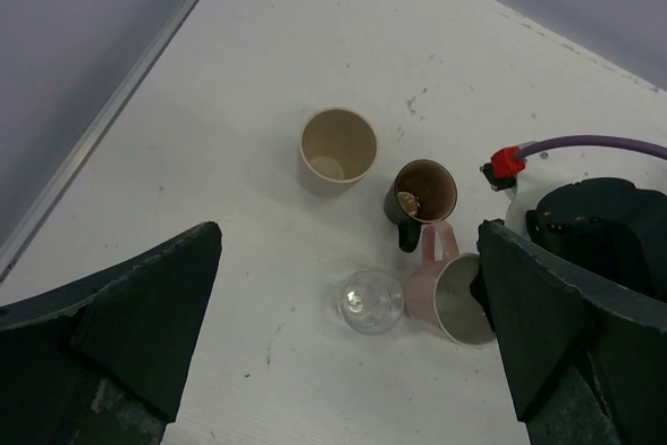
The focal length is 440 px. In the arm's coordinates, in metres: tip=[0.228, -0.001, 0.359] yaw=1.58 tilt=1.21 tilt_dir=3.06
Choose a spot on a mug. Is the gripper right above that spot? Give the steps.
Mug: at (422, 193)
Going straight down, the gripper lands at: (283, 318)
Offset right in the picture ≈ 0.150 m
Offset up in the picture ≈ 0.142 m
Picture right, in the arm's axes = (cos(yaw), sin(yaw)) = (cos(1.58), sin(1.58)) = (-0.009, 1.000)
Picture up, in the arm's axes = (-sin(yaw), cos(yaw)) = (-1.000, -0.009)
Move = offset right · picture right + offset up · picture up = 0.150 · (-0.009, 1.000) + 0.142 · (-1.000, -0.009) = (-0.143, 0.149) m
New position = tip + move = (0.228, -0.001) + (-0.143, 0.149) = (0.085, 0.148) m
Length of the move = √((-0.143)² + 0.149²) = 0.207 m
Lined up (within 0.02 m)? 0.207 ≥ 0.02, so no
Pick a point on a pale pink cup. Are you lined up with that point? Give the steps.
Pale pink cup: at (439, 276)
Going straight down, the gripper lands at: (283, 318)
Offset right in the picture ≈ 0.127 m
Offset up in the picture ≈ 0.031 m
Picture right, in the arm's axes = (cos(yaw), sin(yaw)) = (cos(1.58), sin(1.58)) = (-0.009, 1.000)
Picture up, in the arm's axes = (-sin(yaw), cos(yaw)) = (-1.000, -0.009)
Move = offset right · picture right + offset up · picture up = 0.127 · (-0.009, 1.000) + 0.031 · (-1.000, -0.009) = (-0.032, 0.127) m
New position = tip + move = (0.228, -0.001) + (-0.032, 0.127) = (0.196, 0.126) m
Length of the move = √((-0.032)² + 0.127²) = 0.131 m
Lined up (within 0.02 m)? 0.131 ≥ 0.02, so no
